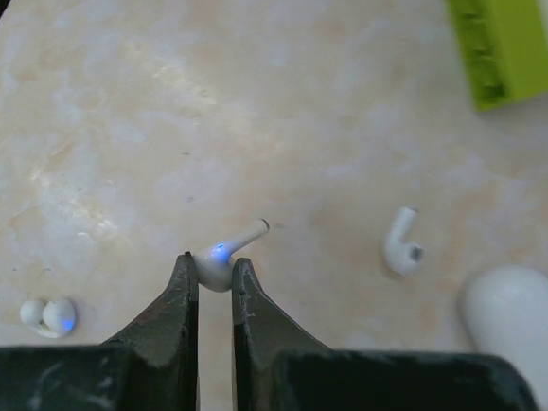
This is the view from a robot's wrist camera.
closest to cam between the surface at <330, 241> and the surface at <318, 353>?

surface at <318, 353>

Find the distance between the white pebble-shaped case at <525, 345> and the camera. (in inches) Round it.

7

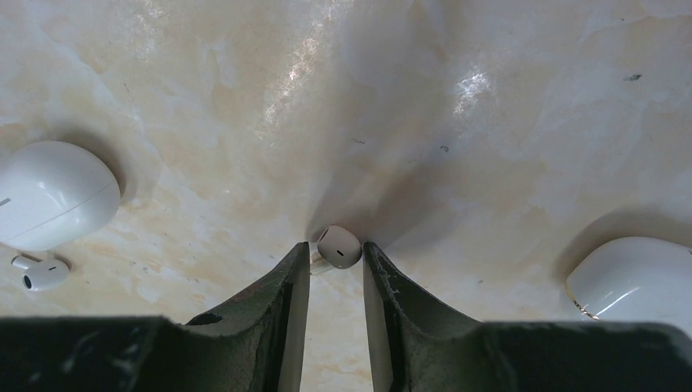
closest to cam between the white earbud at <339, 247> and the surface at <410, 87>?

surface at <410, 87>

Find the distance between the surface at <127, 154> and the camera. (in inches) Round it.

6

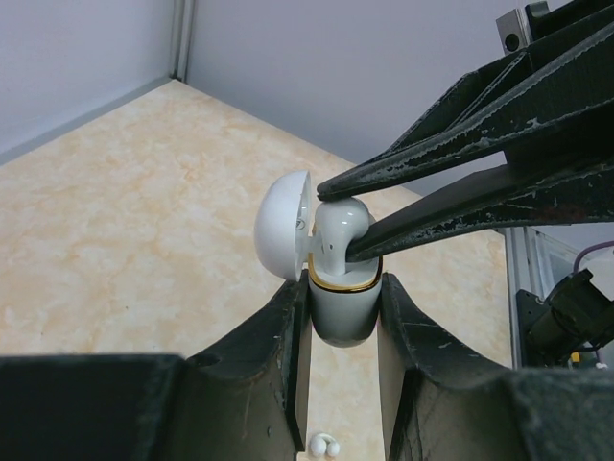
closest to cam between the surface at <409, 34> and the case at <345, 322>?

case at <345, 322>

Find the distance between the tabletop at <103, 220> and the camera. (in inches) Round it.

21

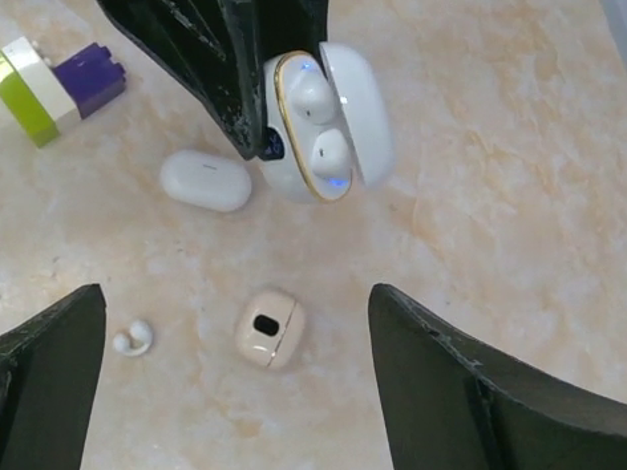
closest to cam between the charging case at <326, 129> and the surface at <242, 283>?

charging case at <326, 129>

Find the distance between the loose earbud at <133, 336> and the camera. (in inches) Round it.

15

